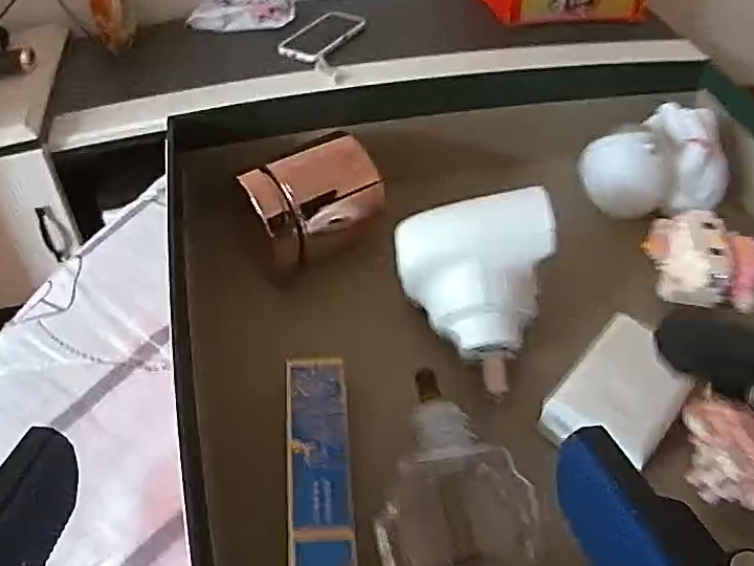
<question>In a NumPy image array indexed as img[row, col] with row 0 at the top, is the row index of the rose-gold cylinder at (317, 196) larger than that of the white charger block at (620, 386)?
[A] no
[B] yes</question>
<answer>A</answer>
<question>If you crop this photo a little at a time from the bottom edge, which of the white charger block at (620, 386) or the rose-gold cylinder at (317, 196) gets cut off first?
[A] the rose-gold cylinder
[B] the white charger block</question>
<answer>B</answer>
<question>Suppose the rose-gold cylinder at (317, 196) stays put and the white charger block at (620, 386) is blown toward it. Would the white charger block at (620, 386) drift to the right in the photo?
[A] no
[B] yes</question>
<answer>A</answer>
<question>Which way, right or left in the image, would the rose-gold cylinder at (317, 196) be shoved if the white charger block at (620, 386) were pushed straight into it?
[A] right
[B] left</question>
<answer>B</answer>
